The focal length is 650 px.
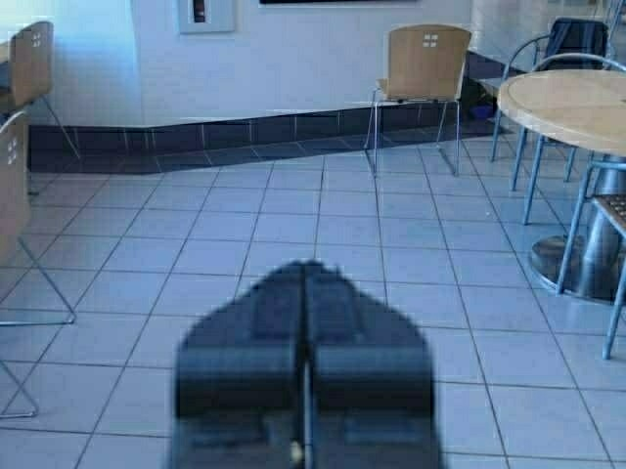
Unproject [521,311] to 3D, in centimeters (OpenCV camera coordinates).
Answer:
(72.1, 20.2, 222.5)

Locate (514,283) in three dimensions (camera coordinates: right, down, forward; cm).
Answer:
(74.5, 11.5, 237.8)

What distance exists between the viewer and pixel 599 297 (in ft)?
7.46

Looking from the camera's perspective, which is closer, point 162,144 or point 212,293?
point 212,293

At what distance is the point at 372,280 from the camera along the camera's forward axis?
2.39m

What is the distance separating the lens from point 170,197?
3.01 meters

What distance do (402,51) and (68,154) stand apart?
1.80 metres

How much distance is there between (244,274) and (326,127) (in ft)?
4.76

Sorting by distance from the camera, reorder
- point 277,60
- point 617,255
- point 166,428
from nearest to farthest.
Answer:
point 166,428, point 617,255, point 277,60

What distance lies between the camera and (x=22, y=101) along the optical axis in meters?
2.93

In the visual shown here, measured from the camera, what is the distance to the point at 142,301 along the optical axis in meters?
2.28

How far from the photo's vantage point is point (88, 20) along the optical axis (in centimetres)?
307.6

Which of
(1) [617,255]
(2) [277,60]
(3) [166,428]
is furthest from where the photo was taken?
(2) [277,60]

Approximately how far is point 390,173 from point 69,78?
166.3cm

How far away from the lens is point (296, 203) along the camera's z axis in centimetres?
296.1

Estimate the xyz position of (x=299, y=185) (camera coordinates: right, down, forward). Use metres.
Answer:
(-0.060, -0.328, 3.130)

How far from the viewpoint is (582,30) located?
3.18 meters

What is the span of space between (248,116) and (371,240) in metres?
1.21

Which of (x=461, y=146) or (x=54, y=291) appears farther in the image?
(x=461, y=146)

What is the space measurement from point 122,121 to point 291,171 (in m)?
0.91

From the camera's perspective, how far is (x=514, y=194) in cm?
303.3

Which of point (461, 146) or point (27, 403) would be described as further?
point (461, 146)

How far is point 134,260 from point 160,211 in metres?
0.43
